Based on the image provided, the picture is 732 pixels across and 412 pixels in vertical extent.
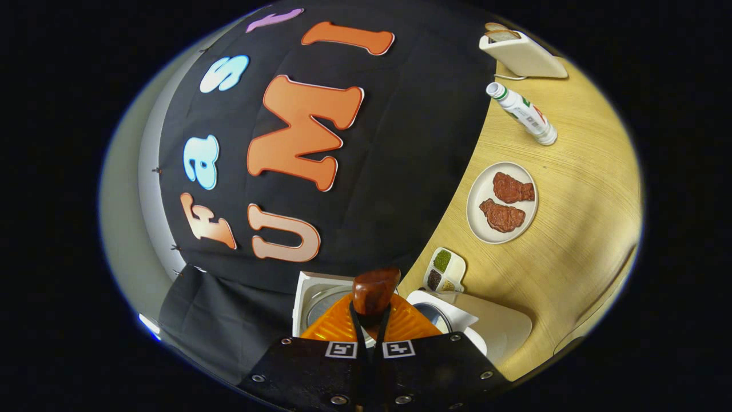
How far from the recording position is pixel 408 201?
2.044 feet

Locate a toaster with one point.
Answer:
(524, 51)

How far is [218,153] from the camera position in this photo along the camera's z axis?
0.46 metres

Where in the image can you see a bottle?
[521, 111]

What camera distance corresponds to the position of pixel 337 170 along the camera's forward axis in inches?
21.59

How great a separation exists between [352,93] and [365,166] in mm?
263

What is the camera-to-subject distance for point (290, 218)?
24.46 inches

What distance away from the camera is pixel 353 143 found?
510 millimetres

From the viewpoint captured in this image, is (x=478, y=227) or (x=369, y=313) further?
(x=478, y=227)

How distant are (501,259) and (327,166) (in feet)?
1.81

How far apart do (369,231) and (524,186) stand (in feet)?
1.76

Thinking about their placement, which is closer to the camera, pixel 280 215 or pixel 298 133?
pixel 298 133

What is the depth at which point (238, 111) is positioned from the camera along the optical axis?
1.316 ft

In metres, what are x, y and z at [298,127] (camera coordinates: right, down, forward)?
(-0.206, -0.272, 0.463)

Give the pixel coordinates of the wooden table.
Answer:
[572, 188]

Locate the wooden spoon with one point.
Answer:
(374, 289)

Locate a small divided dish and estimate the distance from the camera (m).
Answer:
(445,269), 0.475 m

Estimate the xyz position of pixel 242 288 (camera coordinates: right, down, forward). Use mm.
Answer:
(-719, 511, 761)

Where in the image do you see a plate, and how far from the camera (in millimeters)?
[477, 217], 412 millimeters

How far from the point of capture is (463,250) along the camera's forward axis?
455 millimetres

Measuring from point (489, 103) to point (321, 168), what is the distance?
614mm

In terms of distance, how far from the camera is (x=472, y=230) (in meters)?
0.41
